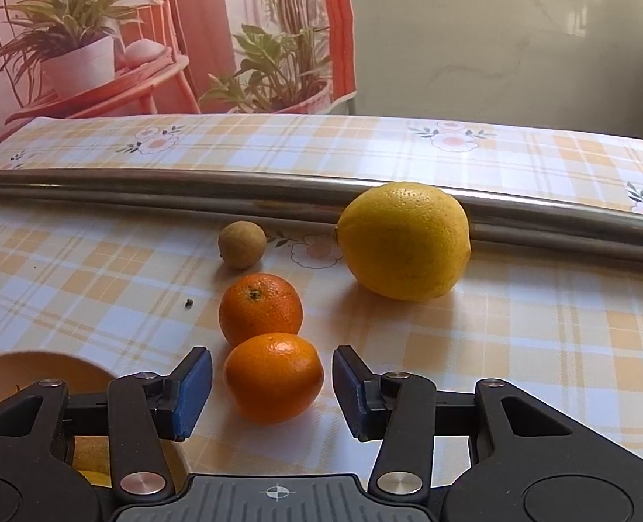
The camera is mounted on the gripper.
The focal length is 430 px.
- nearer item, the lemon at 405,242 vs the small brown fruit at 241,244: the lemon
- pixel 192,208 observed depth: 0.278 m
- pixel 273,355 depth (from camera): 0.161 m
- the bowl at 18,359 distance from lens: 0.169 m
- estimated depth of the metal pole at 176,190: 0.277 m
